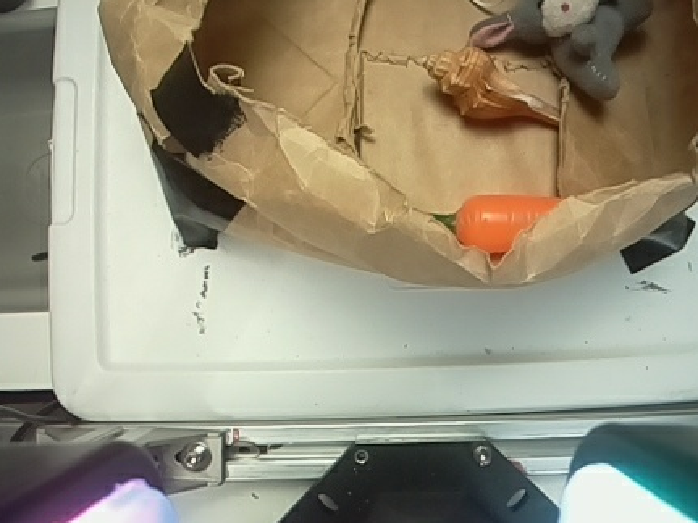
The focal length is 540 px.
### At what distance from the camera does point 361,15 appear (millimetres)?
~285 millimetres

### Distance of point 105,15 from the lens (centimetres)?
~19.9 centimetres

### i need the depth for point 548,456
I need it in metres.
~0.263 metres

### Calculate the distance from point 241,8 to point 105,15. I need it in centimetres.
~11.0 centimetres

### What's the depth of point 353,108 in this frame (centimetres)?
~27.9 centimetres

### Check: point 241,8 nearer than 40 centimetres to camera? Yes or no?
yes

